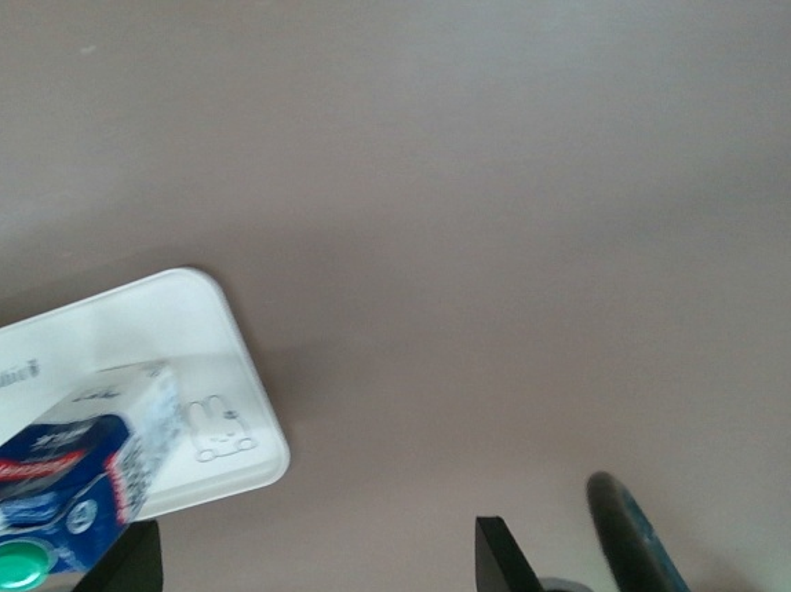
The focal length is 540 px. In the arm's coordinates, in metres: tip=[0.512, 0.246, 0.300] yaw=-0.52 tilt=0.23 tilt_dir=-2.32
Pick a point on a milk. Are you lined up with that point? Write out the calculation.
Milk: pixel (54, 496)
Going straight down, the gripper lands at: (355, 283)
Error right in the picture ≈ -0.157 m
Error up in the picture ≈ -0.069 m
Picture right, in the arm's axes = (cos(yaw), sin(yaw)) = (cos(-0.52), sin(-0.52)) = (0.868, -0.497)
Picture up, in the arm's axes = (-sin(yaw), cos(yaw)) = (0.497, 0.868)
Move = error right * picture right + error up * picture up = -0.157 * (0.868, -0.497) + (-0.069) * (0.497, 0.868) = (-0.171, 0.018) m
Goal = tip + move = (0.512, 0.246) + (-0.171, 0.018) = (0.341, 0.264) m
Length of the move = sqrt((-0.171)^2 + 0.018^2) = 0.172 m
Lined up (within 0.02 m)? 0.172 >= 0.02, so no
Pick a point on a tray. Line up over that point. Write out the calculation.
Tray: pixel (116, 346)
Going straight down, the gripper lands at: (355, 283)
Error right in the picture ≈ -0.207 m
Error up in the picture ≈ -0.054 m
Picture right, in the arm's axes = (cos(yaw), sin(yaw)) = (cos(-0.52), sin(-0.52)) = (0.868, -0.497)
Picture up, in the arm's axes = (-sin(yaw), cos(yaw)) = (0.497, 0.868)
Move = error right * picture right + error up * picture up = -0.207 * (0.868, -0.497) + (-0.054) * (0.497, 0.868) = (-0.207, 0.056) m
Goal = tip + move = (0.512, 0.246) + (-0.207, 0.056) = (0.305, 0.302) m
Length of the move = sqrt((-0.207)^2 + 0.056^2) = 0.214 m
Already lined up (within 0.02 m)? 0.214 >= 0.02, so no
